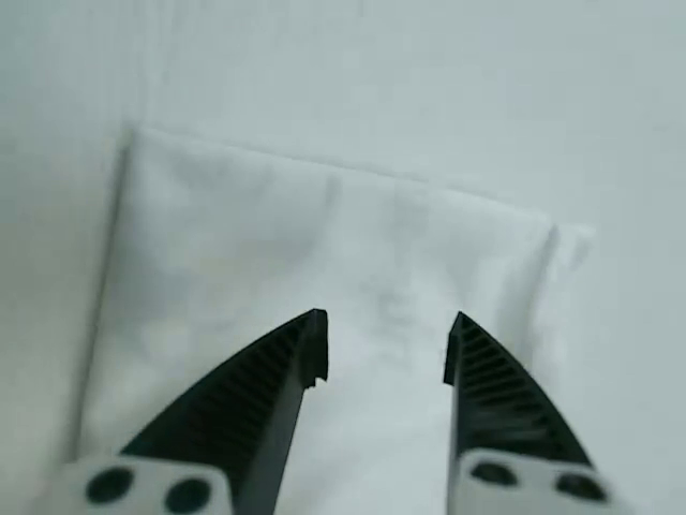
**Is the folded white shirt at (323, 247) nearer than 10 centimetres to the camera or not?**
nope

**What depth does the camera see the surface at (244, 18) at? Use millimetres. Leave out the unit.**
198

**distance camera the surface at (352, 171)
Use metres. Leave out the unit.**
0.195

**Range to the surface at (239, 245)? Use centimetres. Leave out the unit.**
18.0

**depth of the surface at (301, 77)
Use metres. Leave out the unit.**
0.201

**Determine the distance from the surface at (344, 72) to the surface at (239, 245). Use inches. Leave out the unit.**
3.5

